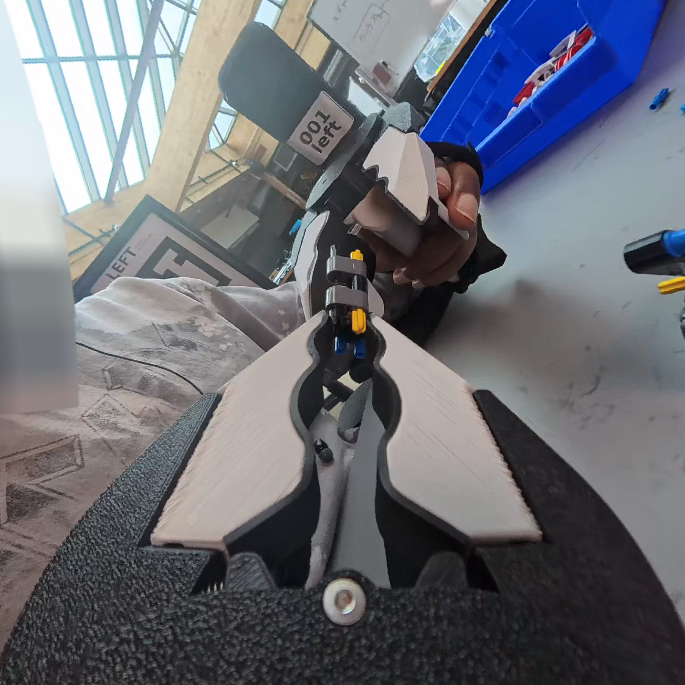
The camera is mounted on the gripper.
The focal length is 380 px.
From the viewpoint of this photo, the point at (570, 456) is 15.8 cm away.
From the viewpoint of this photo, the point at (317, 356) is 10.9 cm away.
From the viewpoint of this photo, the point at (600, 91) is 32.3 cm away.
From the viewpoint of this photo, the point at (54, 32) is 448.0 cm away.
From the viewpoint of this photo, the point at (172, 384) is 32.5 cm away.
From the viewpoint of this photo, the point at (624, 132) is 27.9 cm away.
